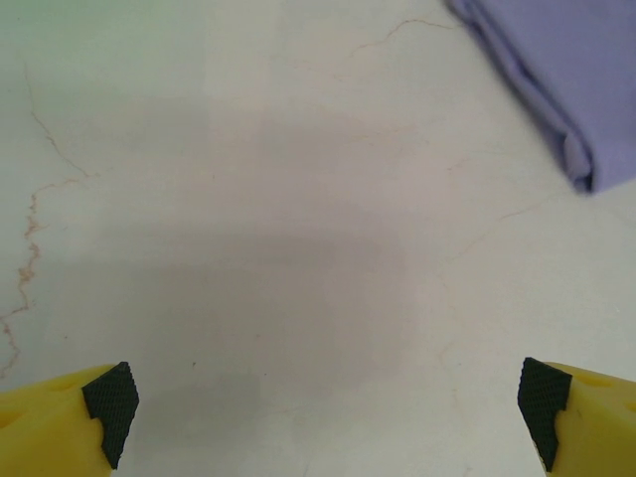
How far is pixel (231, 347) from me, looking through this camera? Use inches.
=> 7.2
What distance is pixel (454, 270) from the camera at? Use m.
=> 0.220
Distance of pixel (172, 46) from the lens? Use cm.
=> 23.8
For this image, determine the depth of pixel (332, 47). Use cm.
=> 26.4
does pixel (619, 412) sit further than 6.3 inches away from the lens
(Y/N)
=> N
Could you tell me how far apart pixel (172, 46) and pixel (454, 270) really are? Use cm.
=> 21.6
